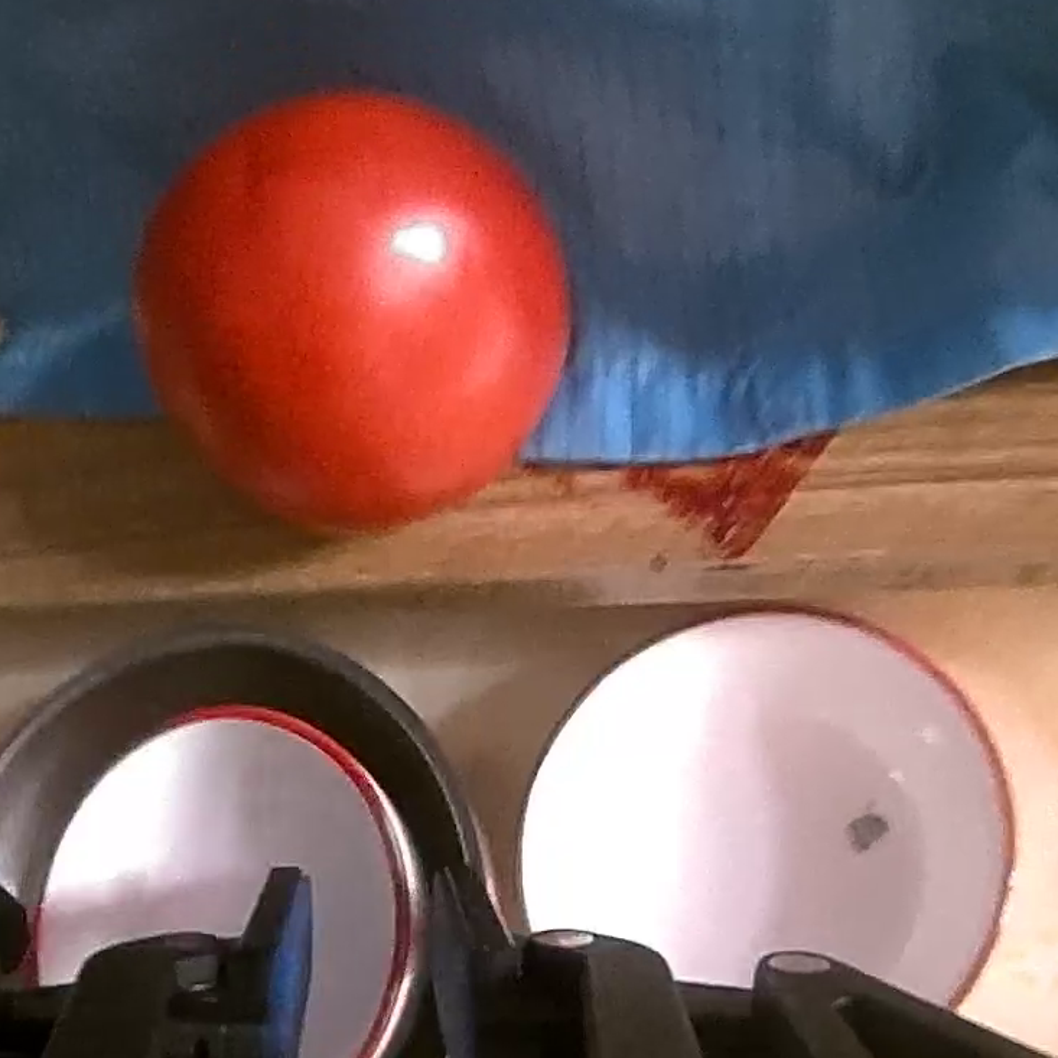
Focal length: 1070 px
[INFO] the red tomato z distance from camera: 13.8 cm
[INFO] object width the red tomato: 6.3 cm
